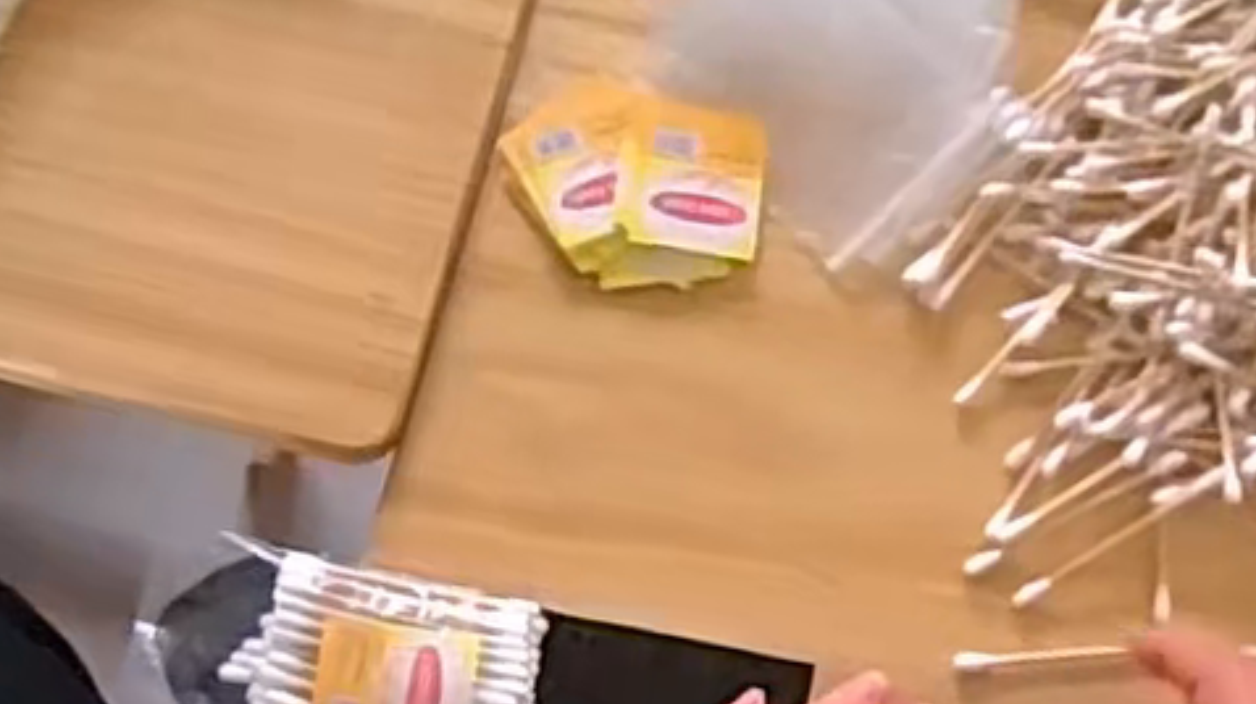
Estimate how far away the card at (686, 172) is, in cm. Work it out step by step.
Opposite edges: (695, 104), (696, 260)
Physical size ≈ 4.7 cm
Size in pixels = √((696 - 695)² + (260 - 104)²) = 156 px
Focal length ≈ 1660 px
Depth = focal length × physical size / size in pixels = 1660 × 4.7 / 156 = 50.0 cm
